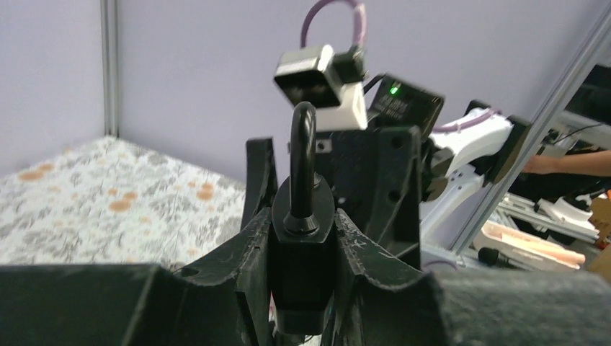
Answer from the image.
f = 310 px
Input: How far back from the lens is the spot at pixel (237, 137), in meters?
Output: 0.84 meters.
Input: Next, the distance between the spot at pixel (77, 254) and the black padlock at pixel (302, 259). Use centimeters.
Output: 57 centimeters.
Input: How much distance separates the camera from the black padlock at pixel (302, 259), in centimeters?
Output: 11 centimeters.
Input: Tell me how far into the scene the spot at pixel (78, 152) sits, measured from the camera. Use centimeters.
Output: 77 centimeters.
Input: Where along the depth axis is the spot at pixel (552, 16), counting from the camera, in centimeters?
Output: 59 centimeters.
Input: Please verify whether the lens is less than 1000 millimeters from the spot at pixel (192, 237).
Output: Yes.
